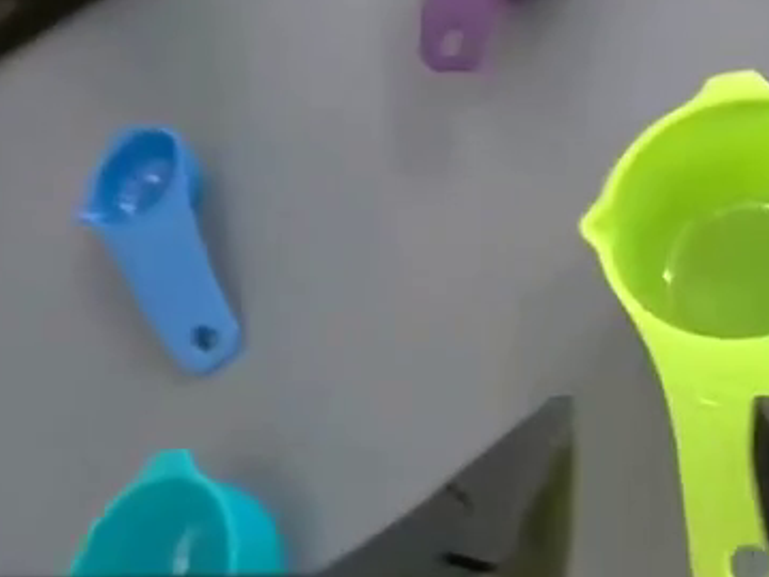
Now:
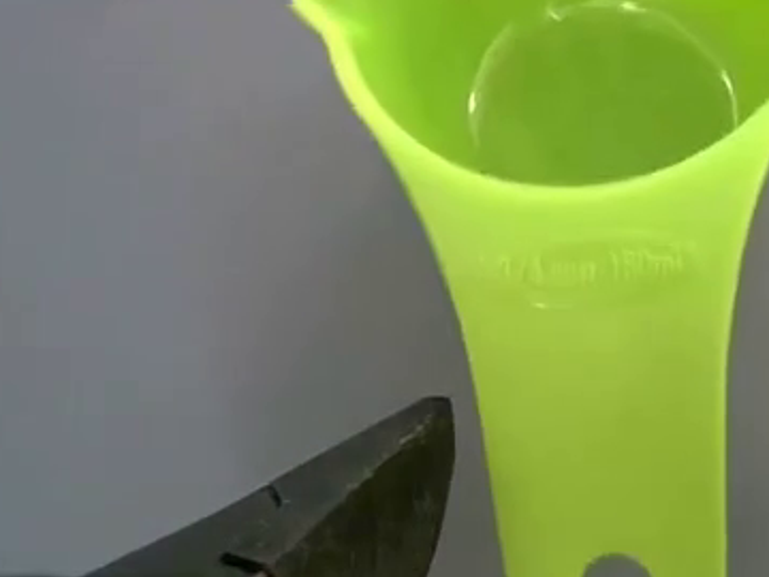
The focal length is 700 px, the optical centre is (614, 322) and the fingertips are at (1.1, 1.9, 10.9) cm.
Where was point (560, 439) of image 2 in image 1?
[722, 479]
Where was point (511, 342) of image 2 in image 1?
[696, 425]
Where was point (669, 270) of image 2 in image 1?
out of view
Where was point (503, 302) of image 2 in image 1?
[692, 402]
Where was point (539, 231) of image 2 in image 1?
[714, 364]
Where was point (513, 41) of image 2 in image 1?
[692, 231]
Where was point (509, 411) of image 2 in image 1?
[693, 459]
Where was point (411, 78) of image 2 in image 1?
[638, 261]
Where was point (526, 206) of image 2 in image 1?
[708, 350]
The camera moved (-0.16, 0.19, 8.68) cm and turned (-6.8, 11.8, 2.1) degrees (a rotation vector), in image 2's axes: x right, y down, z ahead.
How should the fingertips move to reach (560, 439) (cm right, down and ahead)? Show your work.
Match in image 1: (722, 479)
Lens distortion: small
Corrected for the turn = (722, 479) rotated by (6.8, -11.8, -2.1) degrees = (580, 391)
Parallax in y = 391 - 439 = -48 px
Pixels from centre = 391 - 322 = 69 px
Depth = (focal length * move down - pixels from centre * move ahead) / parallax = (700 * 0.19 - 69 * 8.68) / (-48) = (133 - 598.92) / (-48) = -465.92 / (-48) = 9.7 cm
Right of the camera = (x - centre x) * depth / focal length = (560 - 614) * 9.7 / 700 = -0.7 cm
Down from the camera = (y - centre y) * depth / focal length = (439 - 322) * 9.7 / 700 = 1.6 cm
Offset = (right, down, depth) - fingertips = (-0.7, 1.6, 9.7) - (1.1, 1.9, 10.9) = (-1.8, -0.3, -1.2) cm
Between the fingers? yes
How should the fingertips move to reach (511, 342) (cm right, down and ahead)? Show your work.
Match in image 1: (696, 425)
Lens distortion: small
Corrected for the turn = (696, 425) rotated by (6.8, -11.8, -2.1) degrees = (553, 340)
Parallax in x = 553 - 511 = 42 px
Pixels from centre = 553 - 614 = -61 px
Depth = (focal length * move right - pixels from centre * move ahead) / parallax = (700 * (-0.16) - (-61) * 8.68) / 42 = (-112 - (-529.48)) / 42 = 417.48 / 42 = 9.9 cm
Right of the camera = (x - centre x) * depth / focal length = (511 - 614) * 9.9 / 700 = -1.5 cm
Down from the camera = (y - centre y) * depth / focal length = (342 - 322) * 9.9 / 700 = 0.3 cm
Offset = (right, down, depth) - fingertips = (-1.5, 0.3, 9.9) - (1.1, 1.9, 10.9) = (-2.6, -1.6, -1.0) cm
Between the fingers? maybe
